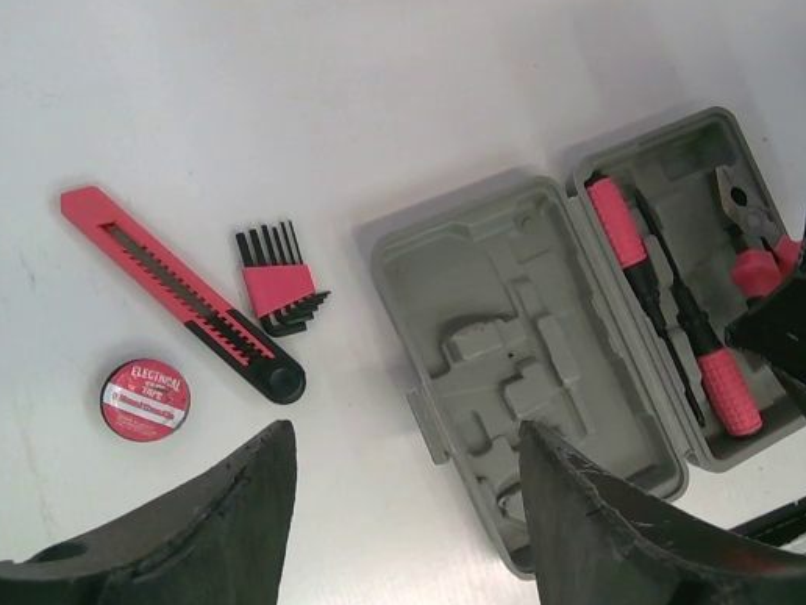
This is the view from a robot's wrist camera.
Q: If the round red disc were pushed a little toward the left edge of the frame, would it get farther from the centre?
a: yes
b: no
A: a
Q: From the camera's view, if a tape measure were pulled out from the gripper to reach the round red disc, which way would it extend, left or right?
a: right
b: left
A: b
